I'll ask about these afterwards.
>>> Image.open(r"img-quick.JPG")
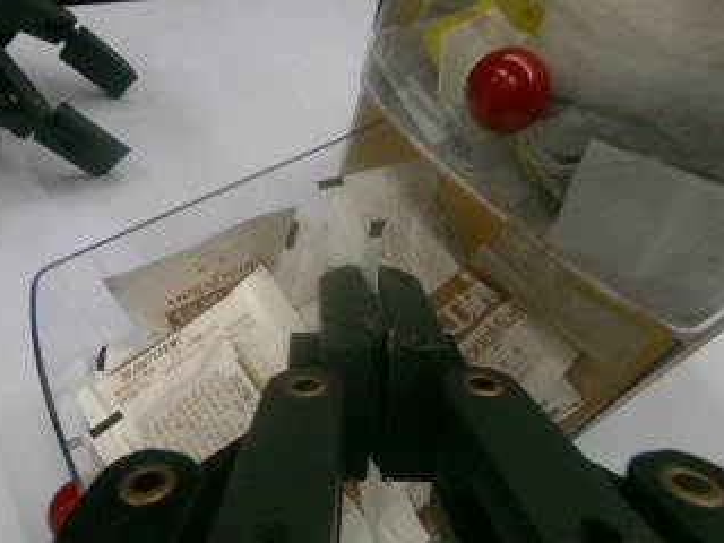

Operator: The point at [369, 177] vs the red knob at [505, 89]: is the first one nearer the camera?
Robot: No
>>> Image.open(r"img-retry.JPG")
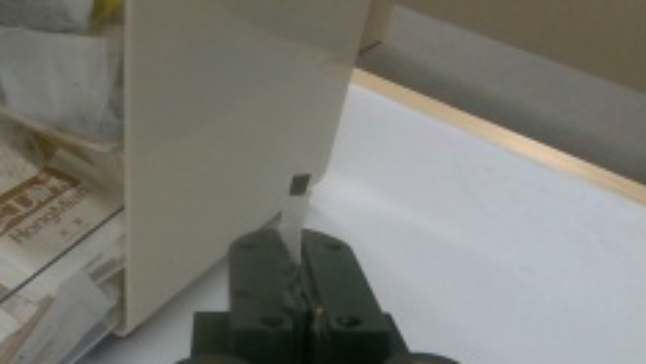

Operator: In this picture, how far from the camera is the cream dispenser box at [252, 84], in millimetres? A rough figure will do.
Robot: 221 millimeters
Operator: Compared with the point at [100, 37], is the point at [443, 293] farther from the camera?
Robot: Yes
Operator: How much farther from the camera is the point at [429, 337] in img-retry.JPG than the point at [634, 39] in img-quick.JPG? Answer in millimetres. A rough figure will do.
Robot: 190 millimeters
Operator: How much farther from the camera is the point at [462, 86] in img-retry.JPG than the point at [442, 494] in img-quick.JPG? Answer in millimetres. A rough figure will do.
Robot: 1893 millimeters
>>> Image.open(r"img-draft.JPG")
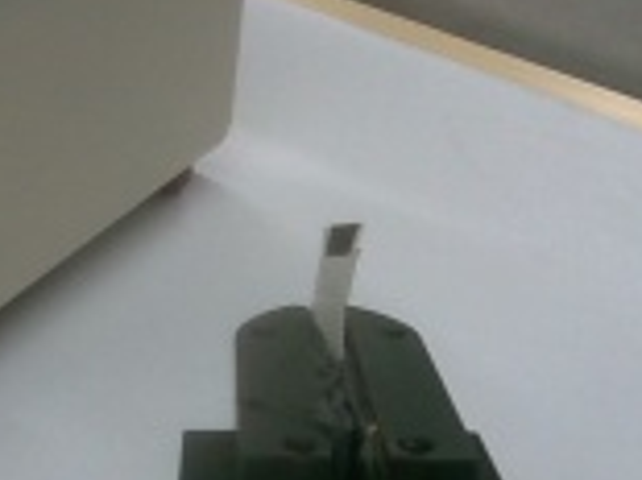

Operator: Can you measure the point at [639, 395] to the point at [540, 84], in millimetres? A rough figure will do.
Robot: 198 millimeters
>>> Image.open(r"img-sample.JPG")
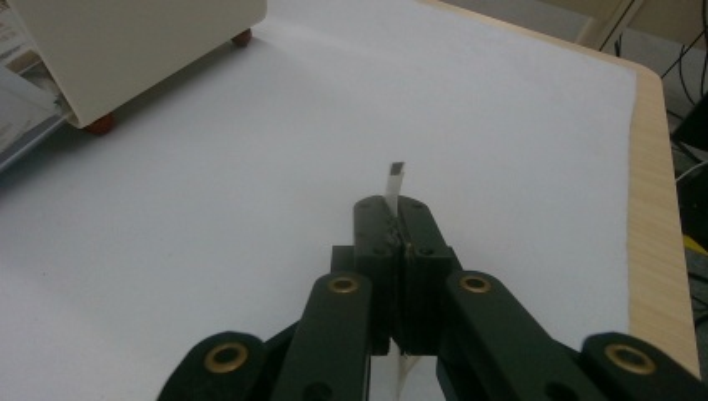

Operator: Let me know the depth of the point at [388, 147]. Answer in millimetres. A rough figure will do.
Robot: 221 millimeters
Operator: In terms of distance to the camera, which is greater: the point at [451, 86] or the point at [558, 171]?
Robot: The point at [451, 86]
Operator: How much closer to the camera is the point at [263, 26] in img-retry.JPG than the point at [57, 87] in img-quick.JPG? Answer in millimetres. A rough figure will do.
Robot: 77 millimeters
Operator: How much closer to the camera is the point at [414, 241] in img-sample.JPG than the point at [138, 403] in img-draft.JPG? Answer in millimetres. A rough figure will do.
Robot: 164 millimeters
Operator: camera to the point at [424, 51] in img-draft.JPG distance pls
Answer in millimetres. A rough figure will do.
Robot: 446 millimeters
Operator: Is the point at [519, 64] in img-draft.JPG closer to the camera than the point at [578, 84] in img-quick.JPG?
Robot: No
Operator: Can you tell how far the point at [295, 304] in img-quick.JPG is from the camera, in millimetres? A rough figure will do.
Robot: 161 millimeters
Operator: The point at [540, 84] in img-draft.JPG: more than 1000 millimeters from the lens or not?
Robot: No
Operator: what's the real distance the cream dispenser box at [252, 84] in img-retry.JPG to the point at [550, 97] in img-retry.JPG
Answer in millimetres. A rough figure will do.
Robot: 1946 millimeters
